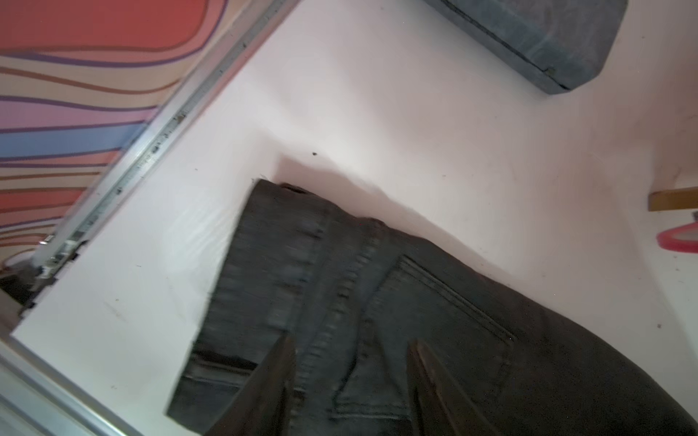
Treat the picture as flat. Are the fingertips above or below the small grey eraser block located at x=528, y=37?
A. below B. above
A. below
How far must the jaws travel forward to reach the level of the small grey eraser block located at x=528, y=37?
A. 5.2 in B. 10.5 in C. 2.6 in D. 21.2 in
A. 5.2 in
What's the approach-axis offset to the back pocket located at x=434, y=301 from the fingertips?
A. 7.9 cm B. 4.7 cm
A. 7.9 cm
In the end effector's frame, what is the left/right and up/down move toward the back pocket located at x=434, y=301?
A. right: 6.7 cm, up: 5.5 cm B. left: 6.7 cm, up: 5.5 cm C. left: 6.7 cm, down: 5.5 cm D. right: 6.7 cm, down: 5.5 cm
D. right: 6.7 cm, down: 5.5 cm
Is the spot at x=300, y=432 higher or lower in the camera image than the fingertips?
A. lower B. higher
A. lower
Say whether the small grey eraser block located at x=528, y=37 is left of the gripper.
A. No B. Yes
A. No
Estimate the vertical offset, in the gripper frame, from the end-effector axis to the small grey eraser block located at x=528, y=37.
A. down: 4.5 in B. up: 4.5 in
B. up: 4.5 in
